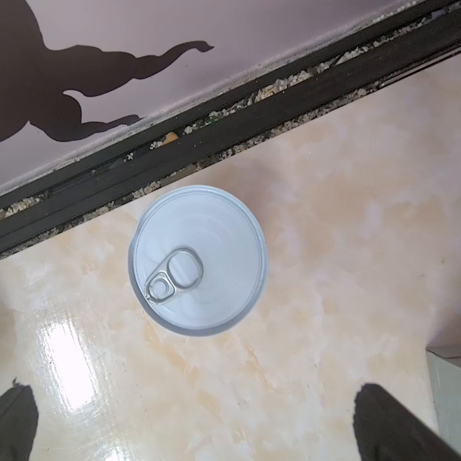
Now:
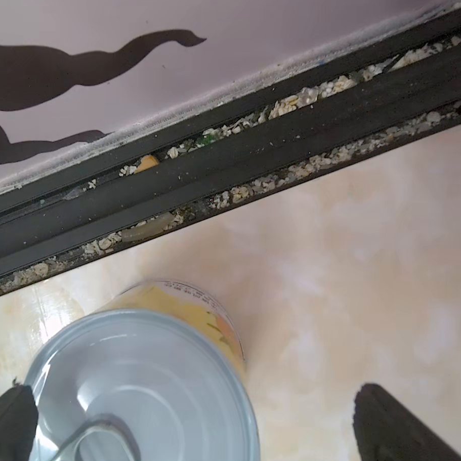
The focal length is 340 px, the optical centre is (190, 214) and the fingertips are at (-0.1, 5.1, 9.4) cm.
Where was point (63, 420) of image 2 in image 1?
[159, 251]
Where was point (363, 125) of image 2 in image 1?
[318, 99]
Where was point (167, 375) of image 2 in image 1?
[214, 220]
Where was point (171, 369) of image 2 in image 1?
[216, 217]
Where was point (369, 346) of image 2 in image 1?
[329, 232]
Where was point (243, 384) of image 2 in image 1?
[256, 225]
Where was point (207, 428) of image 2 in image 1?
[238, 245]
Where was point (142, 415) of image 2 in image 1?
[202, 243]
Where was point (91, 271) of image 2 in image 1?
[145, 201]
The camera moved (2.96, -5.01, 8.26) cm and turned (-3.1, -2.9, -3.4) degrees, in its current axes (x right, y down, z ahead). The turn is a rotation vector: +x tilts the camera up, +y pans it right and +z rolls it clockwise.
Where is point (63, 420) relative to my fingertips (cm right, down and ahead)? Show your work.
In image 1: (159, 251)
Lens distortion: small
With the camera's turn undone = (159, 251) rotated by (3.1, 2.9, 3.4) degrees = (175, 231)
Disparity in y = 231 − 420 = -189 px
Pixels from centre = 231 − 214 = 17 px
Depth = (focal length × move down − pixels from centre × move ahead) ÷ disparity = (340 × (-5.01) − 17 × 8.26) ÷ (-189) = (-1703.4 − 140.42) ÷ (-189) = -1843.82 ÷ (-189) = 9.8 cm
Right of the camera ≈ -3.7 cm
Down from the camera ≈ 5.5 cm
From the fingertips = (right, down, depth) − fingertips = (-3.7, 5.5, 9.8) − (-0.1, 5.1, 9.4) = (-3.6, 0.4, 0.4) cm
Between the fingers? maybe
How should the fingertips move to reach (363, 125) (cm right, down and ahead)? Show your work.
In image 1: (318, 99)
Lens distortion: small, but non-square pixels can throw off triangulation
Depth by eye ≈ 18.1 cm
Right of the camera ≈ 9.2 cm
Down from the camera ≈ -4.4 cm
From the fingertips = (right, down, depth) − fingertips = (9.2, -4.4, 18.1) − (-0.1, 5.1, 9.4) = (9.3, -9.5, 8.7) cm
Between the fingers? no
